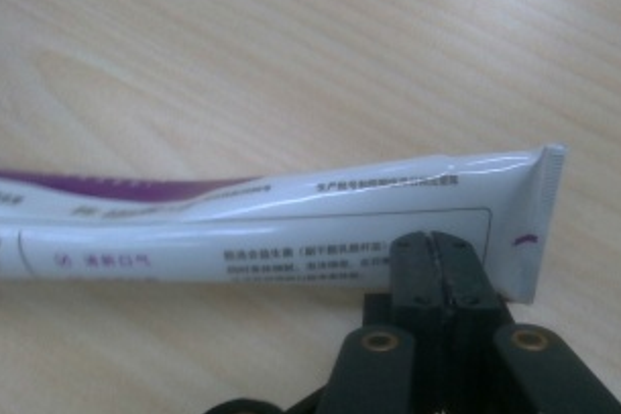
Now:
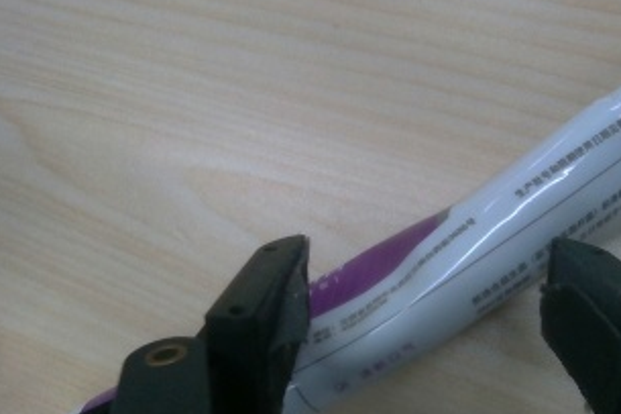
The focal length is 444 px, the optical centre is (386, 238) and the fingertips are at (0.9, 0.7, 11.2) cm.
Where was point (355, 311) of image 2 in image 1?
[128, 209]
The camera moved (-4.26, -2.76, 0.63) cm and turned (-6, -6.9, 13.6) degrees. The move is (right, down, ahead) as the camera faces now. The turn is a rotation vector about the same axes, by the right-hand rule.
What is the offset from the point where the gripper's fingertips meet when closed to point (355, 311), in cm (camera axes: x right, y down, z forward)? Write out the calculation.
Match in image 1: (128, 209)
Lens distortion: small
Corrected for the turn = (128, 209) rotated by (6, 6.9, -13.6) degrees = (189, 218)
Disparity in x = 189 − 355 = -166 px
Pixels from centre = 189 − 386 = -197 px
Depth = (focal length × move right − pixels from centre × move ahead) / disparity = (444 × (-4.26) − (-197) × 0.63) / (-166) = (-1891.44 − (-124.11)) / (-166) = -1767.33 / (-166) = 10.6 cm
Right of the camera = (x − centre x) × depth / focal length = (355 − 386) × 10.6 / 444 = -0.7 cm
Down from the camera = (y − centre y) × depth / focal length = (311 − 238) × 10.6 / 444 = 1.7 cm
From the fingertips = (right, down, depth) − fingertips = (-0.7, 1.7, 10.6) − (0.9, 0.7, 11.2) = (-1.6, 1.0, -0.6) cm
Between the fingers? yes
